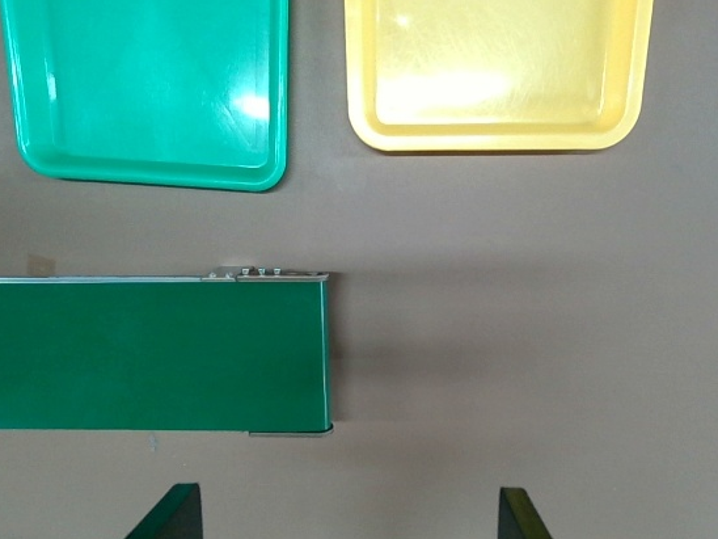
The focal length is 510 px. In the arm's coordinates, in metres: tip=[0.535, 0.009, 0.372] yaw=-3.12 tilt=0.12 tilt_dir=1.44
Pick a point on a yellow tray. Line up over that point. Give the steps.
Yellow tray: pixel (498, 71)
Going straight down, the gripper lands at: (380, 289)
Gap right in the picture ≈ 0.115 m
Gap up in the picture ≈ 0.208 m
Picture right, in the arm's axes = (cos(yaw), sin(yaw)) = (cos(-3.12), sin(-3.12)) = (-1.000, -0.022)
Picture up, in the arm's axes = (-sin(yaw), cos(yaw)) = (0.022, -1.000)
Move = gap right × picture right + gap up × picture up = 0.115 × (-1.000, -0.022) + 0.208 × (0.022, -1.000) = (-0.110, -0.211) m
Target = tip + move = (0.535, 0.009) + (-0.110, -0.211) = (0.425, -0.202) m
Length of the move = √((-0.110)² + (-0.211)²) = 0.238 m
Lined up to begin with (within 0.02 m)? 0.238 ≥ 0.02, so no
